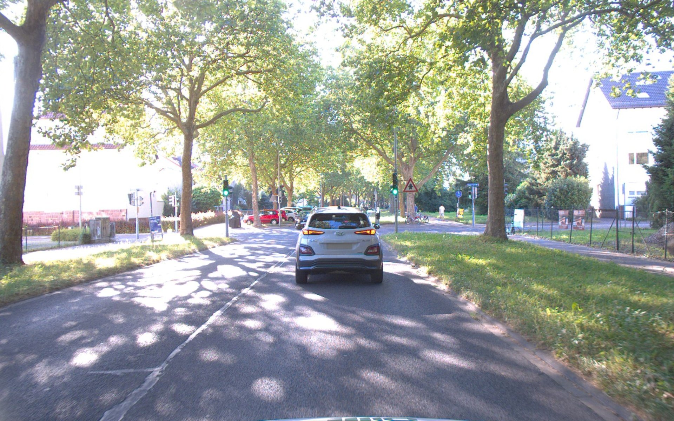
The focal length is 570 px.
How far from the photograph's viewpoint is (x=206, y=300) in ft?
32.8

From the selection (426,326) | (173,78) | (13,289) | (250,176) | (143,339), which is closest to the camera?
(143,339)

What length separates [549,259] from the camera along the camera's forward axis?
14160 mm

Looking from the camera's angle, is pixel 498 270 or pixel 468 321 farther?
pixel 498 270

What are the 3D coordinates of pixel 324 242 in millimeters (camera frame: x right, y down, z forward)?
(-355, 652, 11019)

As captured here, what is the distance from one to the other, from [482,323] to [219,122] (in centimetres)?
3274

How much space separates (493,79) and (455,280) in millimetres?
11502

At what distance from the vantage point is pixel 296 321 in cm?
781

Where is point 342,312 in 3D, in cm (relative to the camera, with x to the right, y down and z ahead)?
(0, 149, 842)

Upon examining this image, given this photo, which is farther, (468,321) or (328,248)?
(328,248)

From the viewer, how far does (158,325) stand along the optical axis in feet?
25.6

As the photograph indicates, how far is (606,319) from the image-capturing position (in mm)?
6456

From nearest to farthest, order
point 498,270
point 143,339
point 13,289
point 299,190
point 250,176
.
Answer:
point 143,339 → point 13,289 → point 498,270 → point 250,176 → point 299,190

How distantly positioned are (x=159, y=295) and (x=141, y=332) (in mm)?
3243

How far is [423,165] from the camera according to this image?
71847 mm

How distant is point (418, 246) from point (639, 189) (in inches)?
1713

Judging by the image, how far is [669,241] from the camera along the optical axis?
21.1 metres

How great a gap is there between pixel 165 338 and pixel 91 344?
837 mm

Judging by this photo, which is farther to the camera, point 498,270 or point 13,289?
point 498,270

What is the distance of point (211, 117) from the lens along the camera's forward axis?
32.9 m

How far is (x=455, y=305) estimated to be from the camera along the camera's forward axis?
29.3 feet

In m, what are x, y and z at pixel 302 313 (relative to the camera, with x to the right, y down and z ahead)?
(-0.61, 1.51, 8.47)

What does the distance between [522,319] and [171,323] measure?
15.3 ft
